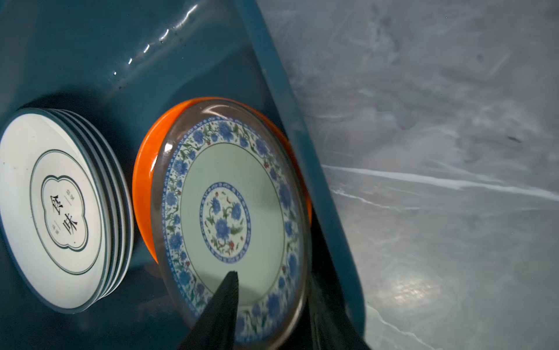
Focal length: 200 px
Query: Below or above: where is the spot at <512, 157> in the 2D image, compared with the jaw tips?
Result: In the 2D image, the spot at <512, 157> is above the jaw tips.
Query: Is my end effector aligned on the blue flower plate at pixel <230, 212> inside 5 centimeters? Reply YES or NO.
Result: YES
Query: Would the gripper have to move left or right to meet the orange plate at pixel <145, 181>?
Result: For the orange plate at pixel <145, 181>, it's left.
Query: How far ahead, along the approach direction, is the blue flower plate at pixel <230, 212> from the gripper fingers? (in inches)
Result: Approximately 1.9 inches.
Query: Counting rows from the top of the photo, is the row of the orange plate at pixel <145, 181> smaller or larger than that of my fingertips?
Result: The row number is smaller for the orange plate at pixel <145, 181>.
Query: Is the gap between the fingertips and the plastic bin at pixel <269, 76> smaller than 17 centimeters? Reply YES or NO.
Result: YES
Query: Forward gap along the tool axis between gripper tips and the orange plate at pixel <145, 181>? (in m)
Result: Roughly 0.080 meters ahead of the tips.
